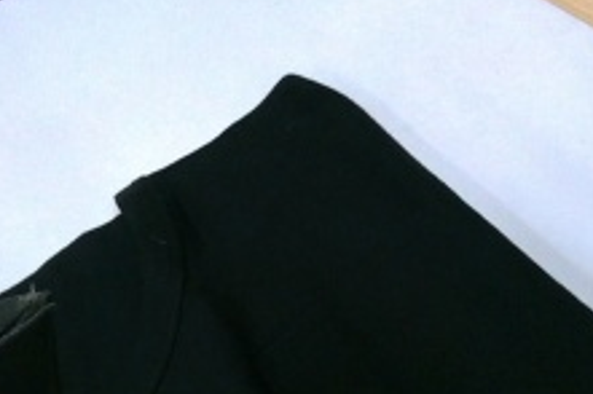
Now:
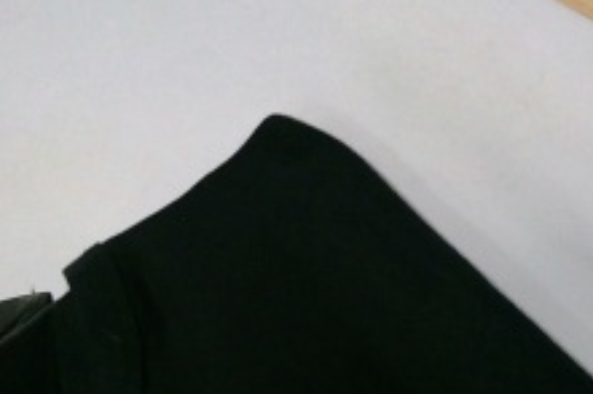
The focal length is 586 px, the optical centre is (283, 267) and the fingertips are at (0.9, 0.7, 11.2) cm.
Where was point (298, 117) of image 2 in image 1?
[310, 77]
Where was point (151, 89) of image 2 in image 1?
[183, 57]
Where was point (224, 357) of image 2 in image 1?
[250, 259]
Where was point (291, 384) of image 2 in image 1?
[305, 279]
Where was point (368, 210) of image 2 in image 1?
[368, 149]
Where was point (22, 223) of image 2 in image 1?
[76, 164]
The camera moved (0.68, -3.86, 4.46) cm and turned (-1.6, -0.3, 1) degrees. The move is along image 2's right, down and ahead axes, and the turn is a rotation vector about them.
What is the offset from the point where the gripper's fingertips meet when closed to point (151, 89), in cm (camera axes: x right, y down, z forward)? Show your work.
Match in image 1: (183, 57)
Lens distortion: small
With the camera's turn undone = (183, 57) rotated by (1.6, 0.3, -1) degrees = (181, 40)
Parallax in y = 40 - 89 = -49 px
Pixels from centre = 40 - 267 = -227 px
Depth = (focal length * move down - pixels from centre * move ahead) / parallax = (586 * (-3.86) - (-227) * 4.46) / (-49) = (-2261.96 - (-1012.42)) / (-49) = -1249.54 / (-49) = 25.5 cm
Right of the camera = (x - centre x) * depth / focal length = (151 - 283) * 25.5 / 586 = -5.7 cm
Down from the camera = (y - centre y) * depth / focal length = (89 - 267) * 25.5 / 586 = -7.7 cm
From the fingertips = (right, down, depth) - fingertips = (-5.7, -7.7, 25.5) - (0.9, 0.7, 11.2) = (-6.6, -8.4, 14.3) cm
Is that point where the fingertips would close? no
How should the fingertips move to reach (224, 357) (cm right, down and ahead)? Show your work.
Match in image 1: (250, 259)
Lens distortion: small
With the camera's turn undone = (250, 259) rotated by (1.6, 0.3, -1) degrees = (253, 243)
Parallax in y = 243 - 357 = -114 px
Pixels from centre = 243 - 267 = -24 px
Depth = (focal length * move down - pixels from centre * move ahead) / parallax = (586 * (-3.86) - (-24) * 4.46) / (-114) = (-2261.96 - (-107.04)) / (-114) = -2154.92 / (-114) = 18.9 cm
Right of the camera = (x - centre x) * depth / focal length = (224 - 283) * 18.9 / 586 = -1.9 cm
Down from the camera = (y - centre y) * depth / focal length = (357 - 267) * 18.9 / 586 = 2.9 cm
From the fingertips = (right, down, depth) - fingertips = (-1.9, 2.9, 18.9) - (0.9, 0.7, 11.2) = (-2.8, 2.2, 7.7) cm
Is that point where the fingertips would close? no
